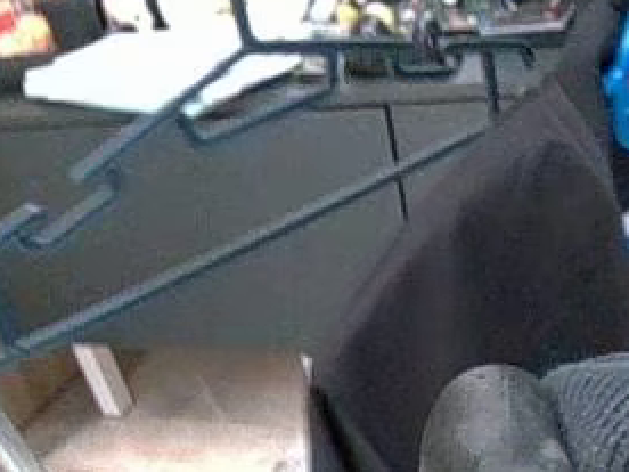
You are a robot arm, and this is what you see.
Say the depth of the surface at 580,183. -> 32.4 cm
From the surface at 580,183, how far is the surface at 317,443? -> 13.0 cm
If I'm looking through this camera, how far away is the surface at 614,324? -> 33.5 cm
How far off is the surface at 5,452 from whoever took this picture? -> 77.2 cm
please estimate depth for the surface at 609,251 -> 32.8 cm
